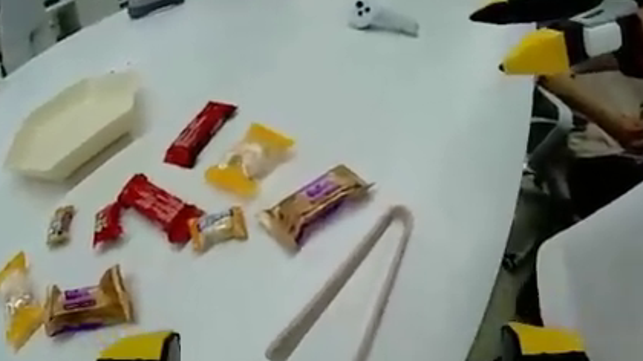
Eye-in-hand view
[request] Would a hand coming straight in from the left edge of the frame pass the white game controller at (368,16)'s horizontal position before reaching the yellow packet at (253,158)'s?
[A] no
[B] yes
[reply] [A]
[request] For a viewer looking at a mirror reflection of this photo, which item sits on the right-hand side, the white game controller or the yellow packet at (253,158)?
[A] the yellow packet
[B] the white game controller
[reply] [A]
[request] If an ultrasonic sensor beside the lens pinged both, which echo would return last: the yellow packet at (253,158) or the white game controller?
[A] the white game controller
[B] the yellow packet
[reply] [A]
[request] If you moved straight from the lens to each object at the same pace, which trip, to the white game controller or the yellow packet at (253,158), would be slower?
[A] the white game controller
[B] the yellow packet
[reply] [A]
